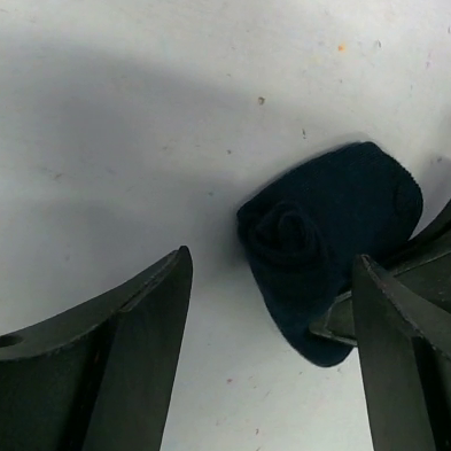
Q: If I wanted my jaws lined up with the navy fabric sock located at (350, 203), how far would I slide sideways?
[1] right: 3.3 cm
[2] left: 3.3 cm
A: [1]
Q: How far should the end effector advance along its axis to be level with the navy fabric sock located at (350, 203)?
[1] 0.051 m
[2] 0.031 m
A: [1]
